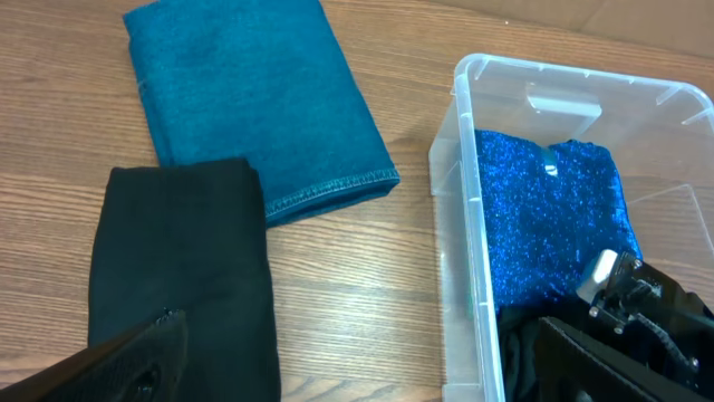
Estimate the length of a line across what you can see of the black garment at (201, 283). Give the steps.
Physical span ~ 14.3 cm
Edge pixels: (89, 293), (270, 278)
Span in pixels = sqrt((270 - 89)**2 + (293 - 278)**2) = 182 px
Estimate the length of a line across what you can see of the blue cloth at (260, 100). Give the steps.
Physical span ~ 22.5 cm
Edge pixels: (151, 132), (351, 75)
Span in pixels = sqrt((351 - 151)**2 + (132 - 75)**2) = 208 px
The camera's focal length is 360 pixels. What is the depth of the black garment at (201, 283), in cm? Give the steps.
Depth = focal length * physical span / span in pixels = 360 * 14.3 / 182 = 28.3 cm
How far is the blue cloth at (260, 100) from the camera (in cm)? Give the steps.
Depth = focal length * physical span / span in pixels = 360 * 22.5 / 208 = 38.9 cm
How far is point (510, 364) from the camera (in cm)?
34.5
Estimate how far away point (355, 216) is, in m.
0.408
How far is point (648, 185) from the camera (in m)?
0.436
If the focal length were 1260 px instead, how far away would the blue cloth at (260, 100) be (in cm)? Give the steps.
Depth = focal length * physical span / span in pixels = 1260 * 22.5 / 208 = 136.3 cm
